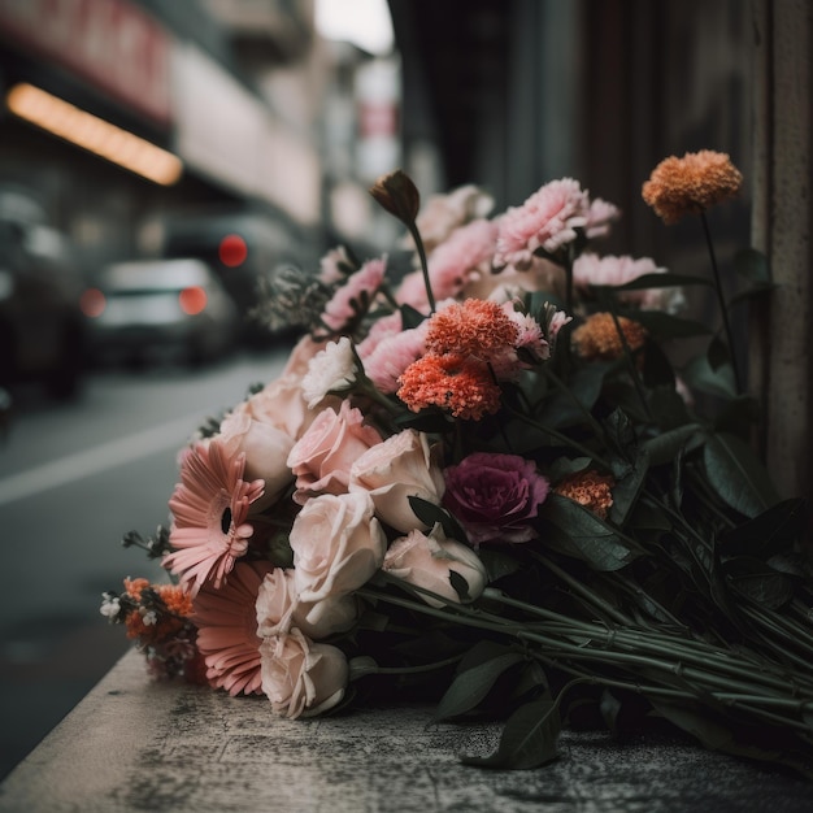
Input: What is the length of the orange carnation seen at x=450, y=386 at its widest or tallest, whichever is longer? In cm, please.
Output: 5.8
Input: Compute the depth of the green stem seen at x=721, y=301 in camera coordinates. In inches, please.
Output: 43.9
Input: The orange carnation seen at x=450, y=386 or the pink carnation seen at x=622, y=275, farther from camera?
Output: pink carnation
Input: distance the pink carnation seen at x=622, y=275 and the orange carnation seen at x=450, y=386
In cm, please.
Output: 24.9
